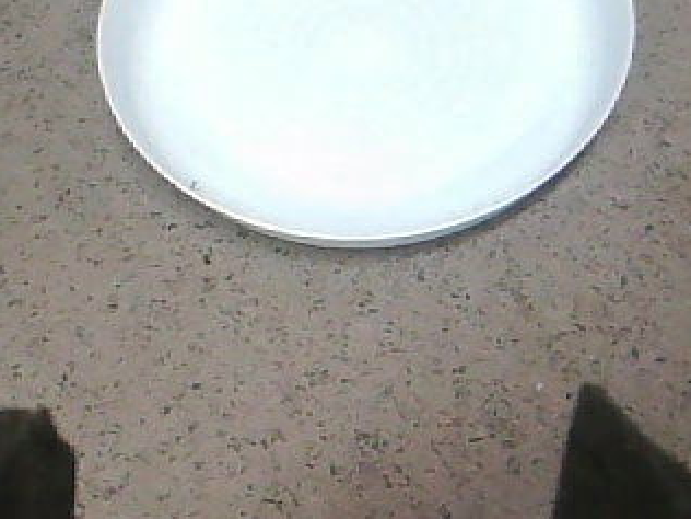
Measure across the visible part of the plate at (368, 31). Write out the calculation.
Actual size ~ 18.2 cm
Edges: (97, 39), (633, 39)
Size in pixels = 633 - 97 = 536 px
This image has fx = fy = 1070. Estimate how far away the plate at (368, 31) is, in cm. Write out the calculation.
Distance from the camera = focal length * actual size / size in pixels = 1070 * 18.2 / 536 = 36.3 cm
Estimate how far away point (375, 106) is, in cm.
36.8
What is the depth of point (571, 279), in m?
0.333
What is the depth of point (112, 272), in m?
0.346
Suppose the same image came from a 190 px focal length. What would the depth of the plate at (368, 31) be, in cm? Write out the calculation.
Distance from the camera = focal length * actual size / size in pixels = 190 * 18.2 / 536 = 6.5 cm
